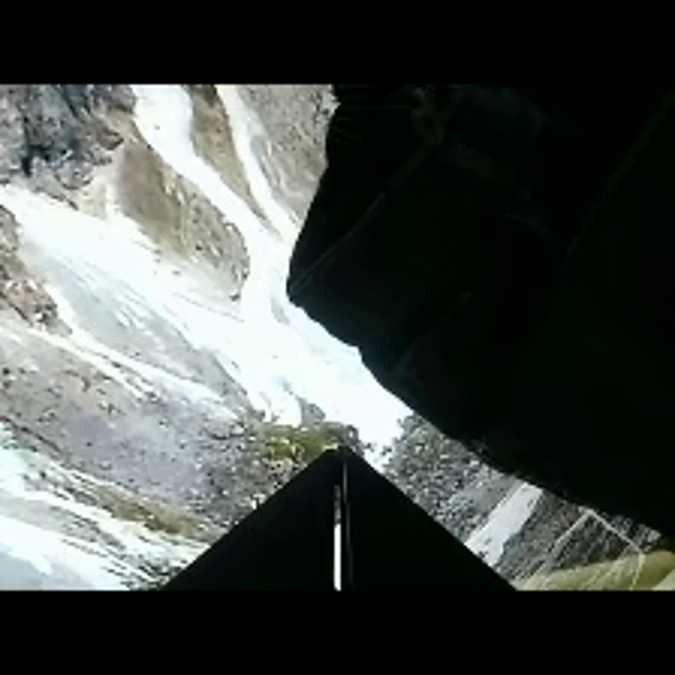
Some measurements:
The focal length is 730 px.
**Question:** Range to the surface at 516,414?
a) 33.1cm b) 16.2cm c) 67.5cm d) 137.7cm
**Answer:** a

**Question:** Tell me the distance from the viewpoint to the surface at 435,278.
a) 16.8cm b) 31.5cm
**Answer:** b

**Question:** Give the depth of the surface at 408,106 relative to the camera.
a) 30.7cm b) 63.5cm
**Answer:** a

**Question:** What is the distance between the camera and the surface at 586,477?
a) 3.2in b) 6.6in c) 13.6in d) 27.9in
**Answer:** c

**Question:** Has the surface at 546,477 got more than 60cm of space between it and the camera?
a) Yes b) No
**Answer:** b

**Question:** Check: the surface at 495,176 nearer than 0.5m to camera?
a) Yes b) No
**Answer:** a

